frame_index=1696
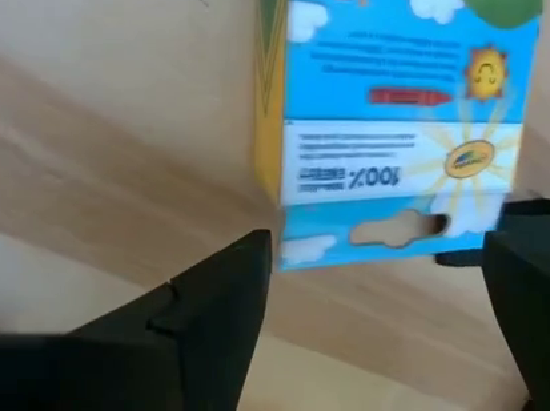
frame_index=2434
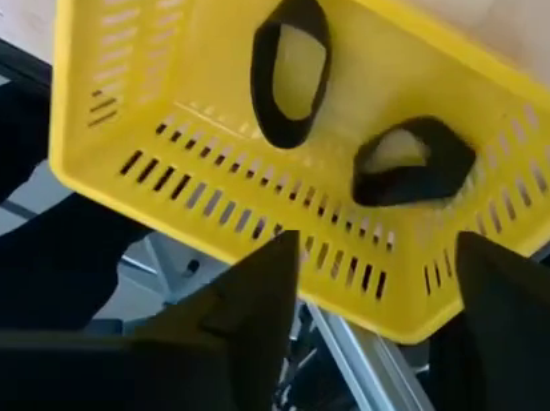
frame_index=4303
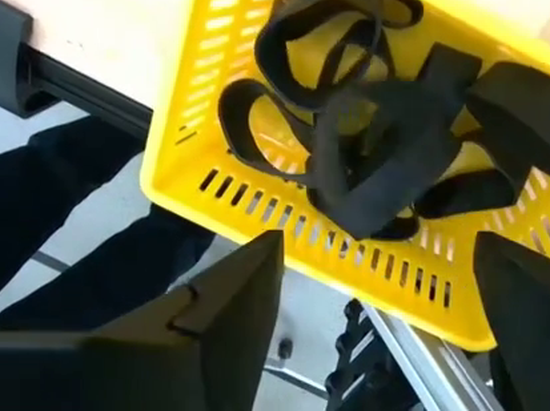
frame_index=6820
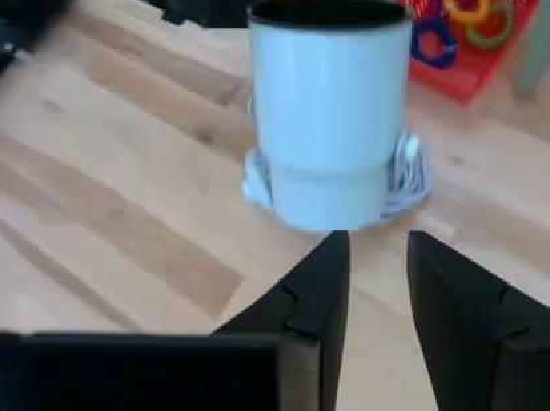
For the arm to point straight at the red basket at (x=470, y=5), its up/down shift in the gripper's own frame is 2.4in up.
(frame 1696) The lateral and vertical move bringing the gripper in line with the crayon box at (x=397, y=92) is 0.1in to the right and 1.5in up.
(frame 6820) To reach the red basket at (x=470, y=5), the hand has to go right.
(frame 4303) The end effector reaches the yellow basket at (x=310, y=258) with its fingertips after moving 0.8in to the left, 1.4in down and 2.1in forward.
